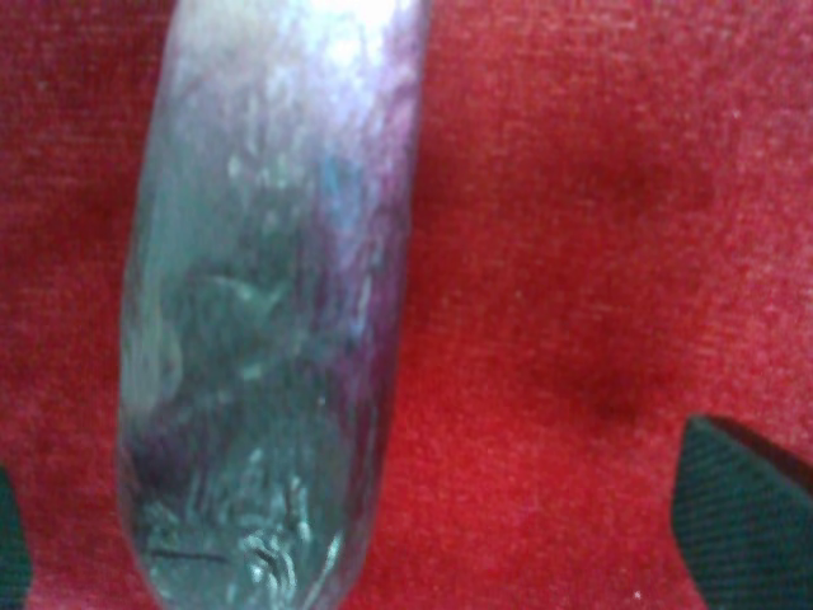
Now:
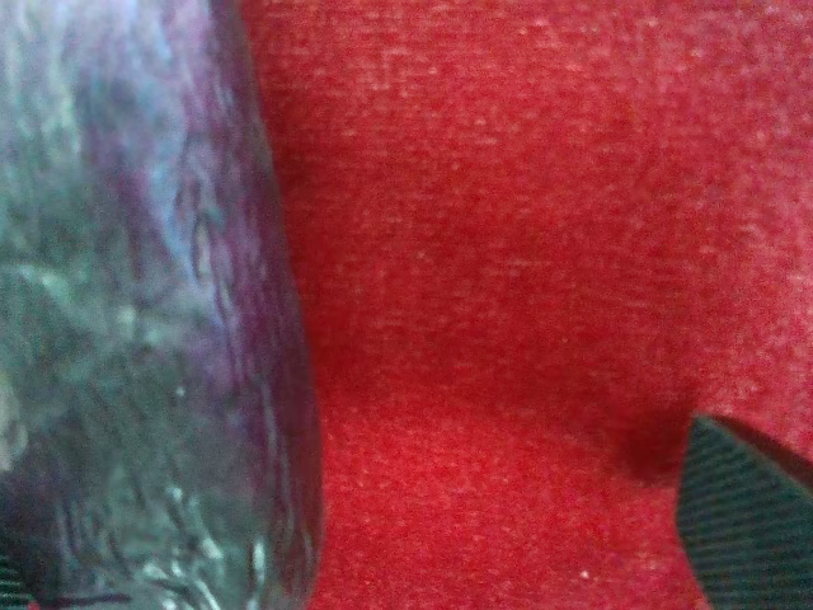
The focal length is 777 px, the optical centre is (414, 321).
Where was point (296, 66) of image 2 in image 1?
[428, 130]
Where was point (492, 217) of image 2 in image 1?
[582, 267]
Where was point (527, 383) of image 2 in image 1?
[600, 415]
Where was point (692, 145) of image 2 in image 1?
[763, 218]
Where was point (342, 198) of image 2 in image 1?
[453, 242]
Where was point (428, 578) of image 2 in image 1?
[492, 590]
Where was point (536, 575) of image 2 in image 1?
[592, 594]
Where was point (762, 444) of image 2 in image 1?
on the gripper
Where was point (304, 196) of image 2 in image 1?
[421, 238]
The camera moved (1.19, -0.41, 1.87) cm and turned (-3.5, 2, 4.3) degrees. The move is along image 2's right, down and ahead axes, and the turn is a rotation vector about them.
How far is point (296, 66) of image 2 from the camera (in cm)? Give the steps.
Match in image 1: (428, 130)
Lens distortion: small
Corrected for the turn = (428, 130) rotated by (3.5, -2, -4.3) degrees = (384, 79)
Parallax in x = 384 - 296 = 88 px
Pixels from centre = 384 - 414 = -30 px
Depth = (focal length · move right - pixels from centre · move ahead) / parallax = (777 · 1.19 - (-30) · 1.87) / 88 = (924.63 - (-56.1)) / 88 = 980.73 / 88 = 11.1 cm
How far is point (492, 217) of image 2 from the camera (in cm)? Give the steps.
Match in image 1: (582, 267)
Lens distortion: small
Corrected for the turn = (582, 267) rotated by (3.5, -2, -4.3) degrees = (549, 208)
Parallax in x = 549 - 492 = 57 px
Pixels from centre = 549 - 414 = 135 px
Depth = (focal length · move right - pixels from centre · move ahead) / parallax = (777 · 1.19 - 135 · 1.87) / 57 = (924.63 - 252.45) / 57 = 672.18 / 57 = 11.8 cm
